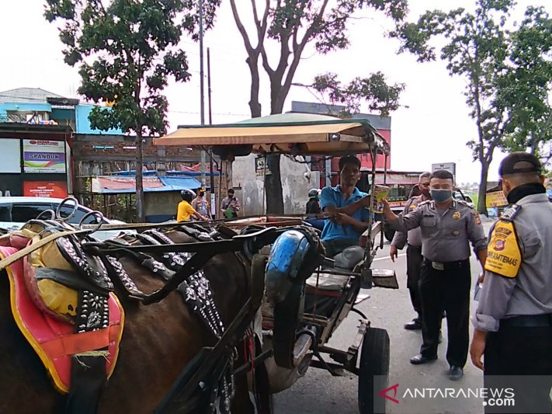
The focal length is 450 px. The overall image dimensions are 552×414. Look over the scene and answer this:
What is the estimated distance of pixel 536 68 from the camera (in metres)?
19.4

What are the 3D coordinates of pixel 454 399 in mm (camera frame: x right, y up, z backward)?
(1436, -1549, -3575)

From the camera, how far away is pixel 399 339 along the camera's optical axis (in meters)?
4.87

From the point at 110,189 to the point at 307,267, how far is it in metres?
15.2

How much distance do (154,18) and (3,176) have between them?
9122 millimetres

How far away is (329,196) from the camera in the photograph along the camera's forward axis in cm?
425

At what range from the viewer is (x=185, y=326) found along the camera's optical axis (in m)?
1.92

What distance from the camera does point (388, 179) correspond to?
2255 cm

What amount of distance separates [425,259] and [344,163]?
119 centimetres

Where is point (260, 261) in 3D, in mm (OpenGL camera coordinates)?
(-67, -234, -1921)

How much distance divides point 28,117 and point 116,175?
37.8ft

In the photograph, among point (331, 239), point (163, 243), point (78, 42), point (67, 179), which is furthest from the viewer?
point (67, 179)

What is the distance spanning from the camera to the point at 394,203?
22.2 m

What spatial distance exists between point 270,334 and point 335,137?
1.45m

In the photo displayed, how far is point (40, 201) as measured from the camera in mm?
7402

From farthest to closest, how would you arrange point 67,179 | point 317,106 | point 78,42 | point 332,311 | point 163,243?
point 317,106 → point 67,179 → point 78,42 → point 332,311 → point 163,243

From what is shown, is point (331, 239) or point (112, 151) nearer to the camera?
point (331, 239)

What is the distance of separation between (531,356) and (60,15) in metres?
12.0

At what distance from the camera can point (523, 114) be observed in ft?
64.4

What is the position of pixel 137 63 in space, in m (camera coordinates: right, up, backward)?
(-3.58, 3.70, -11.51)

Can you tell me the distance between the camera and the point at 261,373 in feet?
8.13

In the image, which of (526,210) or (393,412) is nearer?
(526,210)

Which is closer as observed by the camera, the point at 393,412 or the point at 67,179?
the point at 393,412
